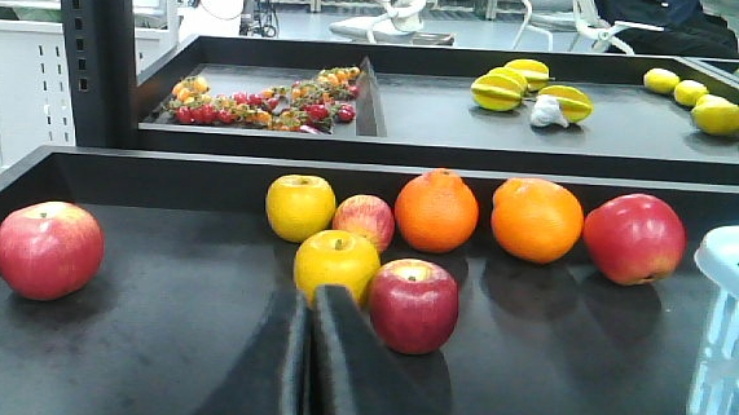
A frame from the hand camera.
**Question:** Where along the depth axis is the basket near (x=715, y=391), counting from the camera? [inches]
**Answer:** About 17.6 inches

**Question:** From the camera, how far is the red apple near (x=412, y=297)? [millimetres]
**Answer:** About 536 millimetres

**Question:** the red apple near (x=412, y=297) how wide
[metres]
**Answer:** About 0.077 metres

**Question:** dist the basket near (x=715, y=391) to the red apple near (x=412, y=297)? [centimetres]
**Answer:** About 22.3 centimetres

